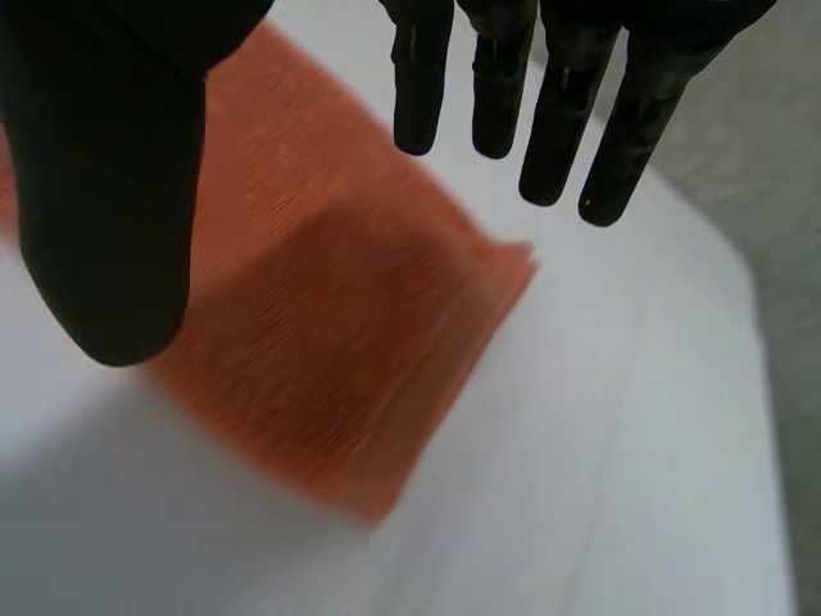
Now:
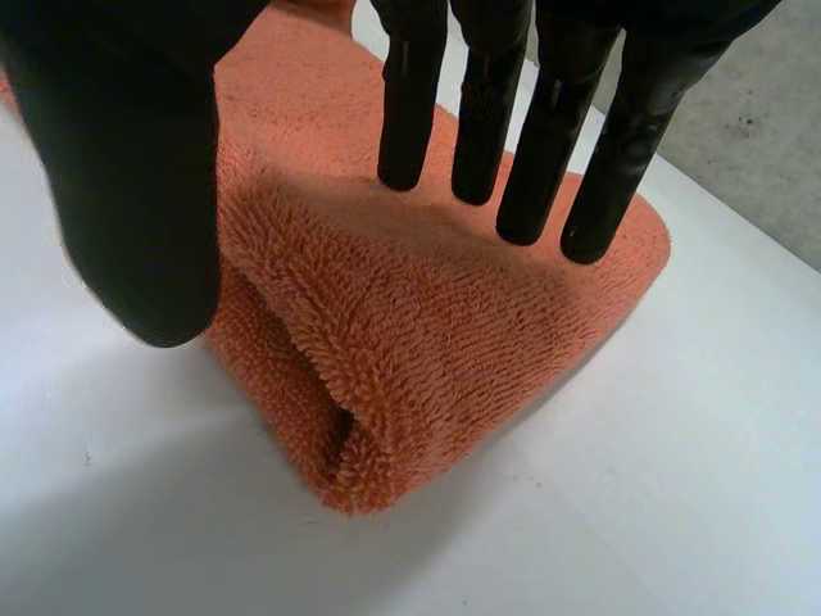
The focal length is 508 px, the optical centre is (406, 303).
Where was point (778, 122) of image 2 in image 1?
out of view
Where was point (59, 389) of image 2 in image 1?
out of view
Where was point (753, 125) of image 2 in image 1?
out of view
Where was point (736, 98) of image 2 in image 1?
out of view
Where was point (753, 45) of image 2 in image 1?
out of view
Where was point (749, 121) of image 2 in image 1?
out of view
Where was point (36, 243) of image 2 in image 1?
out of view
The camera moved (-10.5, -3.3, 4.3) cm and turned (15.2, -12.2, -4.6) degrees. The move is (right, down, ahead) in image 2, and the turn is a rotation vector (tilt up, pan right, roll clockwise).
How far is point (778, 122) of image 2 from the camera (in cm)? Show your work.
Match in image 1: out of view, so can't triangulate
Estimated depth ~ 52.0 cm
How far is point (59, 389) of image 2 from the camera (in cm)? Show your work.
Match in image 1: out of view, so can't triangulate
Estimated depth ~ 11.7 cm
